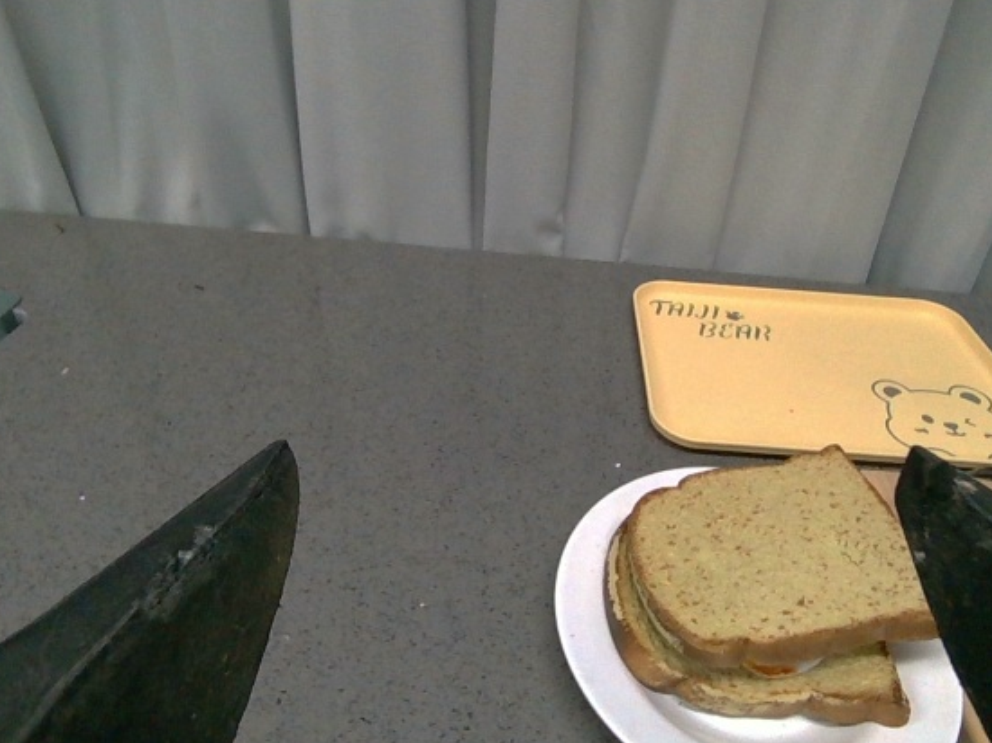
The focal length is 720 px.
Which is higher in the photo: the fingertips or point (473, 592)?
The fingertips are higher in the photo.
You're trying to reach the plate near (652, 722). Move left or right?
For the plate near (652, 722), it's right.
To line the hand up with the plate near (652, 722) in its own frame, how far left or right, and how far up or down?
Shift 4.8 centimeters to the right and 24.6 centimeters down.
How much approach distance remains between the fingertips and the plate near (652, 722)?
11.4 centimeters from the fingertips.
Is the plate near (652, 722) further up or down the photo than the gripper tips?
The plate near (652, 722) is further down in the photo.
